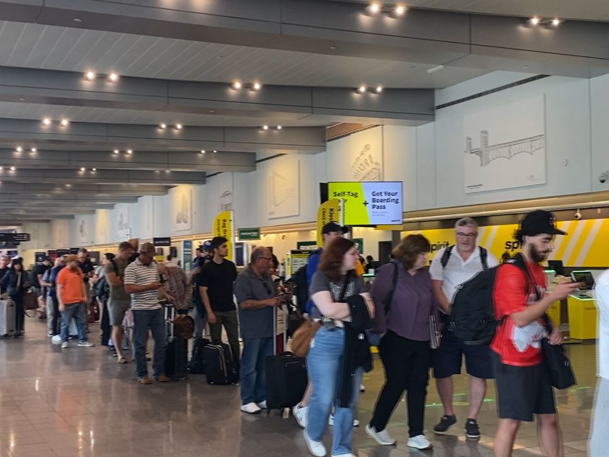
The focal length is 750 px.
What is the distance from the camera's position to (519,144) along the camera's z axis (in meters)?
11.7

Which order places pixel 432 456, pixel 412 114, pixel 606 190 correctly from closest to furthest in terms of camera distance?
pixel 432 456, pixel 606 190, pixel 412 114

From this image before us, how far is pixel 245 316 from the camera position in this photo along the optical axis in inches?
274

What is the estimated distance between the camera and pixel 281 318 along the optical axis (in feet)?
28.6

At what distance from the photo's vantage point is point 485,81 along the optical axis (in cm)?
1242

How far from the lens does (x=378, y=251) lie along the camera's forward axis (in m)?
18.1

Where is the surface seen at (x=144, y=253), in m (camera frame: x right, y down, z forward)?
(-1.84, 0.29, 8.76)

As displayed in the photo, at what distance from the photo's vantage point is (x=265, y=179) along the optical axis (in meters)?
20.9

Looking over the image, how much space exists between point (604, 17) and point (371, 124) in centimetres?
666

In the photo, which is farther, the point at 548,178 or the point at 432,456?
the point at 548,178

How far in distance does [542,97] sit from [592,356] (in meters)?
3.92

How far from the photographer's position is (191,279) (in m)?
10.2

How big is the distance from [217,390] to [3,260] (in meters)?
10.8

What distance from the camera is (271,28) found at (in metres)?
8.22

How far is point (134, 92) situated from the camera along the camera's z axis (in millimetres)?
12072

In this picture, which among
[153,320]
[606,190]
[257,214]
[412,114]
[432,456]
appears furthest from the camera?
[257,214]

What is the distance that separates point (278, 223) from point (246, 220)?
2263mm

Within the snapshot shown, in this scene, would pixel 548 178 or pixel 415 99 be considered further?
pixel 415 99

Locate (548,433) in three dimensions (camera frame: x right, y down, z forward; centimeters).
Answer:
(135, 114, 413)

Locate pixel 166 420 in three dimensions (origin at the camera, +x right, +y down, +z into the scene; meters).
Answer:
(-1.24, 1.73, 6.86)

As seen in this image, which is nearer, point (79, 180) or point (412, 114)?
point (412, 114)

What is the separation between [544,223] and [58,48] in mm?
8233

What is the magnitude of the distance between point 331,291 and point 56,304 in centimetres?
1124
